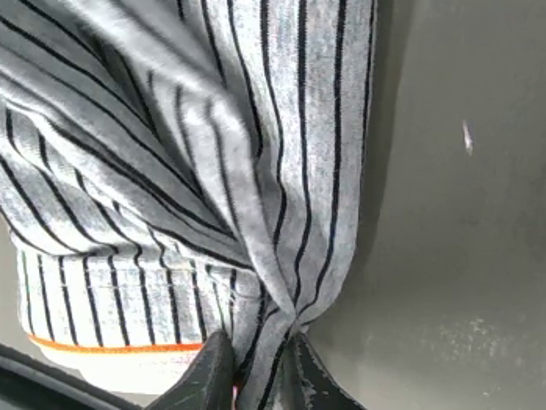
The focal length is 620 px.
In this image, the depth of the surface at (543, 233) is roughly 11 centimeters.
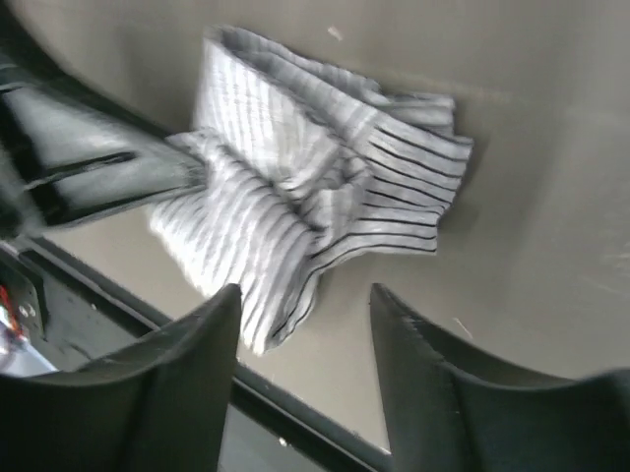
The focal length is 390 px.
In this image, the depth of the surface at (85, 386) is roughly 5 centimeters.
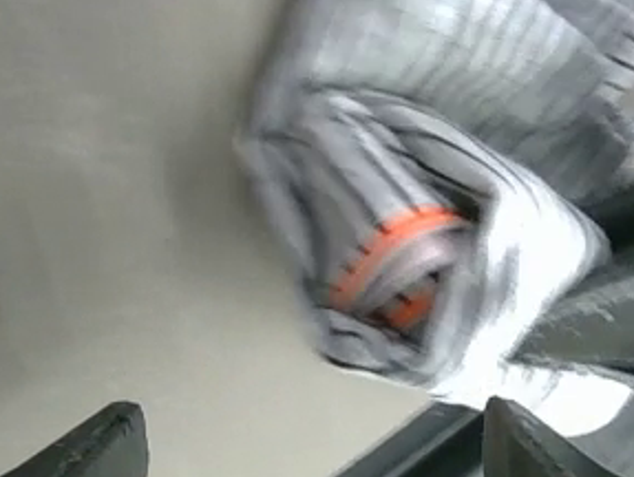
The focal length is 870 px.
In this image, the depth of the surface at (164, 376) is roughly 18 centimeters.
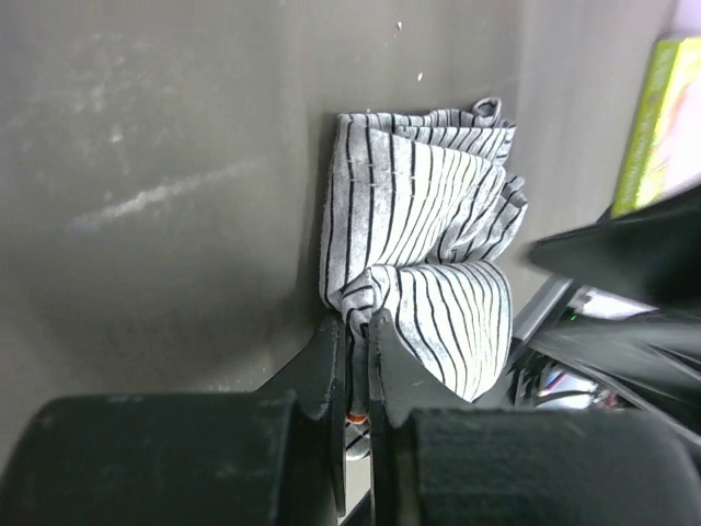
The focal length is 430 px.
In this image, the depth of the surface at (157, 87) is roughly 9 centimeters.
